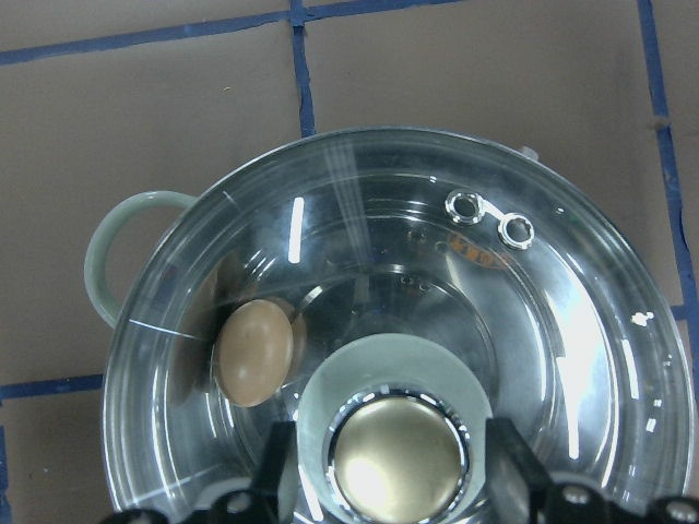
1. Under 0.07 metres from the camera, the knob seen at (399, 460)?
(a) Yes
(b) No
(b)
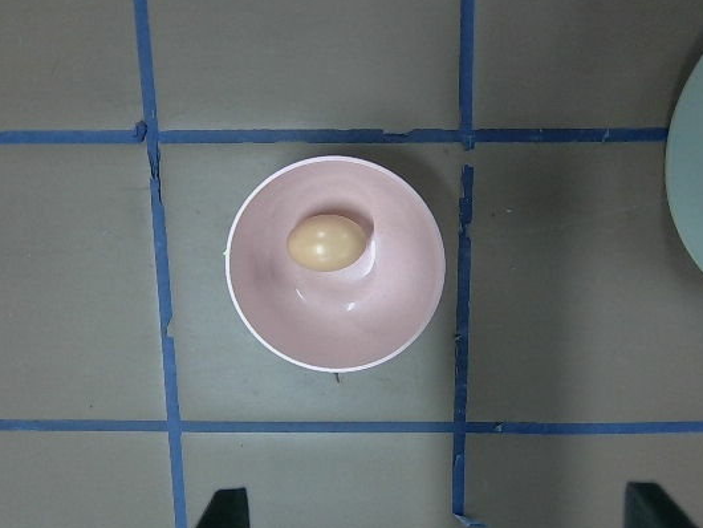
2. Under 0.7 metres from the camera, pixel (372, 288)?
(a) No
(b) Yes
(b)
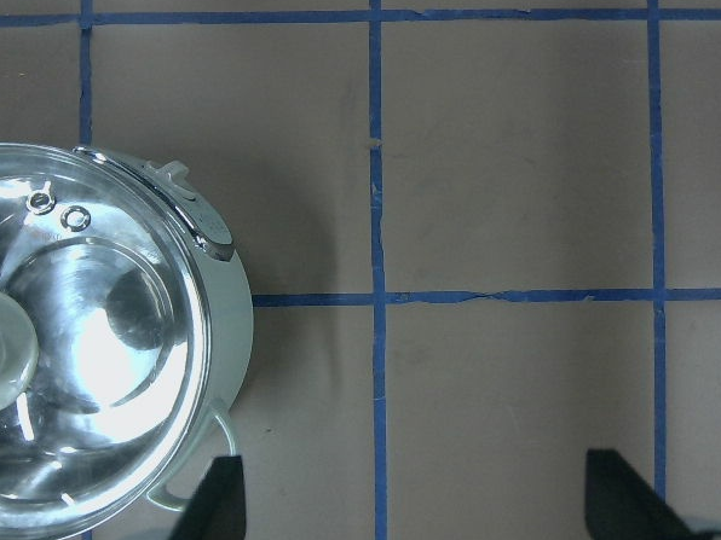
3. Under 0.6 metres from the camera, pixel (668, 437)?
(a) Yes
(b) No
(a)
